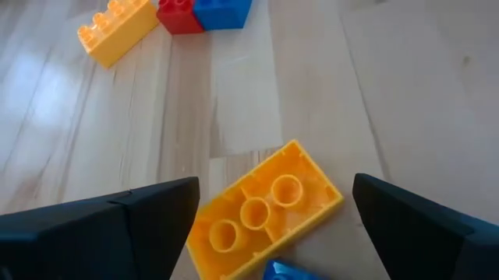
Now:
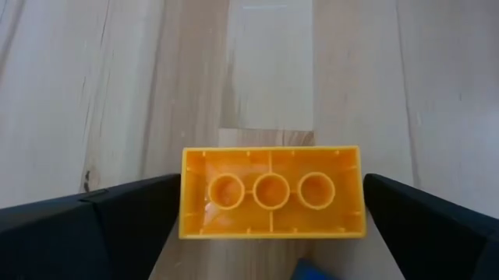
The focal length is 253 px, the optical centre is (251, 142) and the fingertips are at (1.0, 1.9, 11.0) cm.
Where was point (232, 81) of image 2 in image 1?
[217, 119]
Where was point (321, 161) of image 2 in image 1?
[282, 166]
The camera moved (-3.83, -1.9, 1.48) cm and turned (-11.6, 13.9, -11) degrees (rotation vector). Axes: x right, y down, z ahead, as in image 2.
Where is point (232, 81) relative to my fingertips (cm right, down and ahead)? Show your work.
In image 1: (217, 119)
Lens distortion: small
Without the rotation = (217, 119) rotated by (11.6, -13.9, 11) degrees = (159, 49)
Disparity in x = 159 − 232 = -73 px
Pixels from centre = 159 − 251 = -92 px
Depth = (focal length × move right − pixels from centre × move ahead) ÷ disparity = (253 × (-3.83) − (-92) × 1.48) ÷ (-73) = (-968.99 − (-136.16)) ÷ (-73) = -832.83 ÷ (-73) = 11.4 cm
Right of the camera = (x − centre x) × depth ÷ focal length = (232 − 251) × 11.4 ÷ 253 = -0.9 cm
Down from the camera = (y − centre y) × depth ÷ focal length = (81 − 142) × 11.4 ÷ 253 = -2.7 cm
Offset = (right, down, depth) − fingertips = (-0.9, -2.7, 11.4) − (1.0, 1.9, 11.0) = (-1.9, -4.6, 0.4) cm
Is that point where the fingertips would close? no
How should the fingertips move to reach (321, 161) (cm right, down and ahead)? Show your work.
In image 1: (282, 166)
Lens distortion: small
Without the rotation = (282, 166) rotated by (11.6, -13.9, 11) degrees = (220, 114)
Disparity in x = 220 − 321 = -101 px
Pixels from centre = 220 − 251 = -31 px
Depth = (focal length × move right − pixels from centre × move ahead) ÷ disparity = (253 × (-3.83) − (-31) × 1.48) ÷ (-101) = (-968.99 − (-45.88)) ÷ (-101) = -923.11 ÷ (-101) = 9.1 cm
Right of the camera = (x − centre x) × depth ÷ focal length = (321 − 251) × 9.1 ÷ 253 = 2.5 cm
Down from the camera = (y − centre y) × depth ÷ focal length = (161 − 142) × 9.1 ÷ 253 = 0.7 cm
Offset = (right, down, depth) − fingertips = (2.5, 0.7, 9.1) − (1.0, 1.9, 11.0) = (1.5, -1.2, -1.9) cm
Is that point where the fingertips would close? maybe
